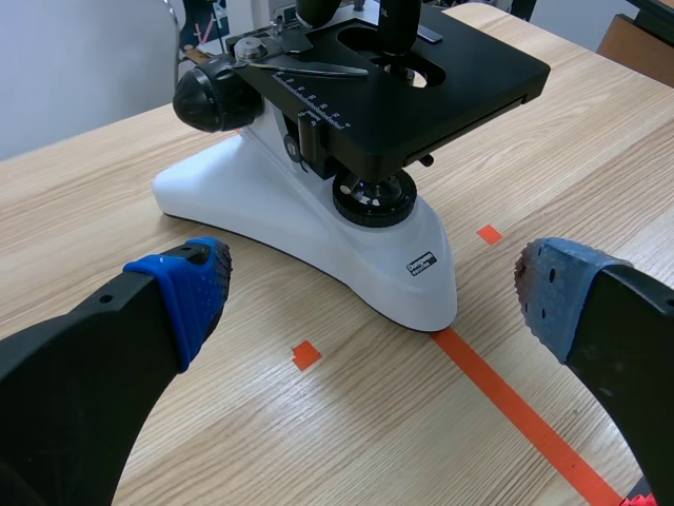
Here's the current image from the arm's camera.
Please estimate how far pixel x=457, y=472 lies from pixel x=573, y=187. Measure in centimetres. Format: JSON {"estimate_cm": 33.6}
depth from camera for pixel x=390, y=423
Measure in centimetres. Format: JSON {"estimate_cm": 29.7}
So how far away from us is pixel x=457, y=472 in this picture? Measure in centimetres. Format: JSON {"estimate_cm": 27.8}
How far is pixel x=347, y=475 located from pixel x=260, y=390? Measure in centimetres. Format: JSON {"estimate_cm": 8.6}
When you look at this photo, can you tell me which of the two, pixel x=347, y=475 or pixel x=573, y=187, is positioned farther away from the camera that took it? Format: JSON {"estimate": "pixel x=573, y=187"}
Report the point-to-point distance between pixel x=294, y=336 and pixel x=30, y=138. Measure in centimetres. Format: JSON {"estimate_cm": 127.2}
